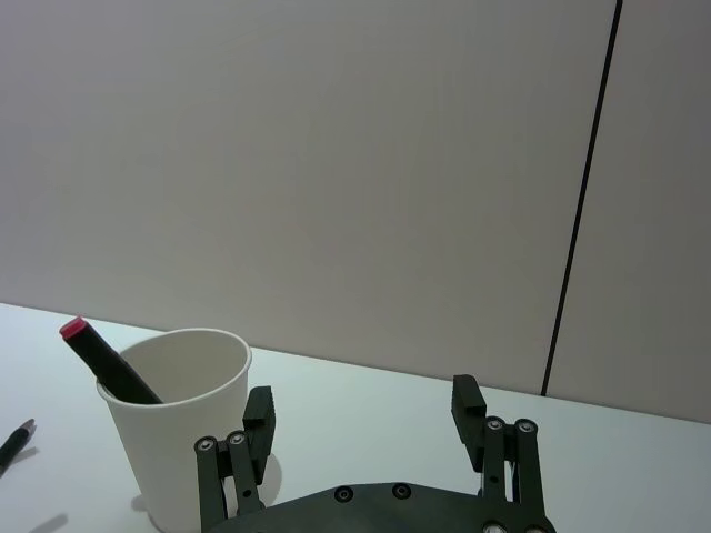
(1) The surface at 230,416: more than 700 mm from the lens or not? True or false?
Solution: False
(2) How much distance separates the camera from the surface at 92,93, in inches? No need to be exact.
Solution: Depth: 18 in.
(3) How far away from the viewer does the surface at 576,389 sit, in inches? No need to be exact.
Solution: Approximately 16 in.
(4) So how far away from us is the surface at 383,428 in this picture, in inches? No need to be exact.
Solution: Roughly 15 in from the viewpoint.
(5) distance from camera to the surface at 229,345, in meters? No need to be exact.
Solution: Its depth is about 0.30 m.
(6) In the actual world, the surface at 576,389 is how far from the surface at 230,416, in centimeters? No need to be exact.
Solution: Approximately 33 cm.
